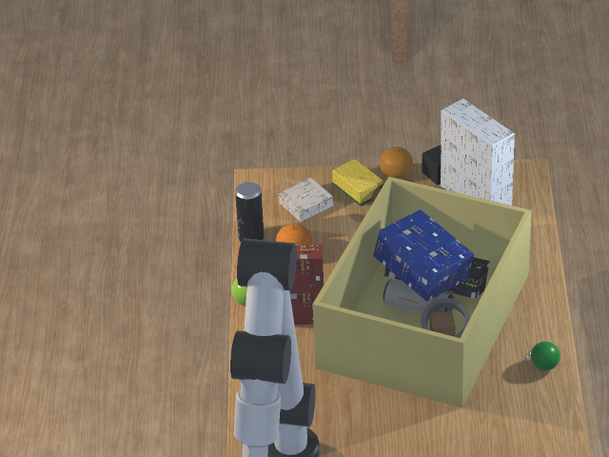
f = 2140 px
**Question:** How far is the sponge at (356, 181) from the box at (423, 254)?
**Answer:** 0.40 metres

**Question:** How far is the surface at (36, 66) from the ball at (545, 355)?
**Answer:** 2.48 metres

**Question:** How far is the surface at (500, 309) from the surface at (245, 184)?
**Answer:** 0.59 metres

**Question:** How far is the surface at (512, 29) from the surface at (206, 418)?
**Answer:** 1.73 metres

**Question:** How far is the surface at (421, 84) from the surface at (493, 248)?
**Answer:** 1.75 metres

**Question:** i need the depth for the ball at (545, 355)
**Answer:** 4.06 metres

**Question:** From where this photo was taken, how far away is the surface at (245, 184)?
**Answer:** 4.35 metres

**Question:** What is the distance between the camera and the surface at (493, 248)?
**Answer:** 4.29 metres

